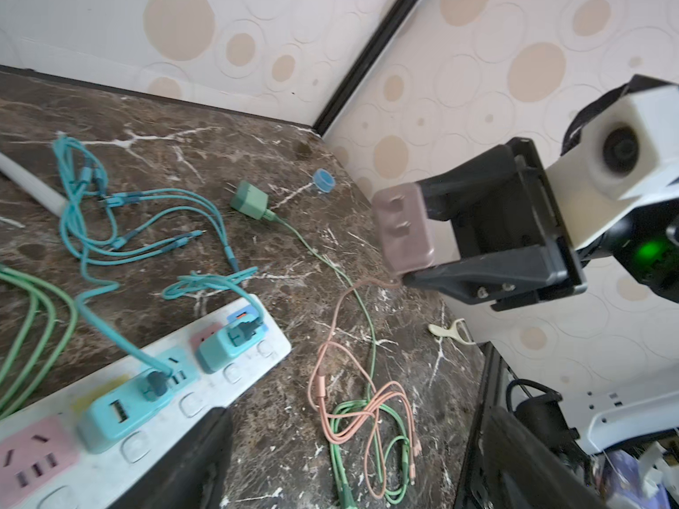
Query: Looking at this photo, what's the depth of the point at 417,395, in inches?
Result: 18.5 in or so.
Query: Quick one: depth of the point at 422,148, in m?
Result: 0.747 m, roughly.
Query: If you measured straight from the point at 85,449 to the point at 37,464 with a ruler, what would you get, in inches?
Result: The distance is about 0.8 in.
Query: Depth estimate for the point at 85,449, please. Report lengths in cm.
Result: I'd estimate 20.1 cm.
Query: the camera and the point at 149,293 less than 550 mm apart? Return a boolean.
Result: True
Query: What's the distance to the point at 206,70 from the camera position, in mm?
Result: 546 mm, roughly.
